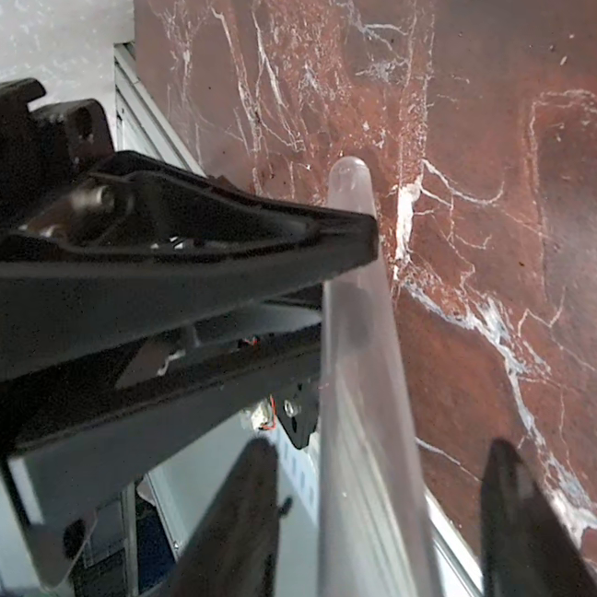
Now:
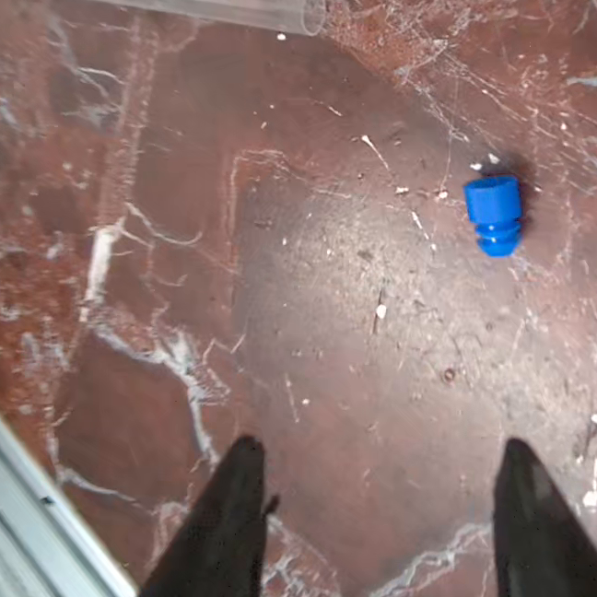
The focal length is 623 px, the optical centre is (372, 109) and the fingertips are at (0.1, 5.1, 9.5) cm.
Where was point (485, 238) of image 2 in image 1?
out of view
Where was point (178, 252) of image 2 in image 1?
[479, 212]
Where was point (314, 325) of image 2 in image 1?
out of view
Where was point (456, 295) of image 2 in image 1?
out of view
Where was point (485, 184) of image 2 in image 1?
out of view
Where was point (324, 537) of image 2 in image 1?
out of view
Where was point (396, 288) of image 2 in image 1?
out of view
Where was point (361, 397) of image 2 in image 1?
out of view
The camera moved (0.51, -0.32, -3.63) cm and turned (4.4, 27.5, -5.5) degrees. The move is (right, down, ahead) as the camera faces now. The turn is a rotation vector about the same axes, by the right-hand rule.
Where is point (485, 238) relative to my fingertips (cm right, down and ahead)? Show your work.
Same point in image 1: out of view, so can't triangulate
Depth ≈ 18.6 cm
Right of the camera ≈ 3.4 cm
Down from the camera ≈ 3.6 cm
Offset = (right, down, depth) - fingertips = (3.4, 3.6, 18.6) - (0.1, 5.1, 9.5) = (3.3, -1.5, 9.1) cm
Between the fingers? no
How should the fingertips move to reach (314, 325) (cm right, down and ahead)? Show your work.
Same point in image 1: out of view, so can't triangulate
Depth ≈ 22.8 cm
Right of the camera ≈ -2.1 cm
Down from the camera ≈ 7.4 cm
Offset = (right, down, depth) - fingertips = (-2.1, 7.4, 22.8) - (0.1, 5.1, 9.5) = (-2.2, 2.3, 13.3) cm
Between the fingers? no
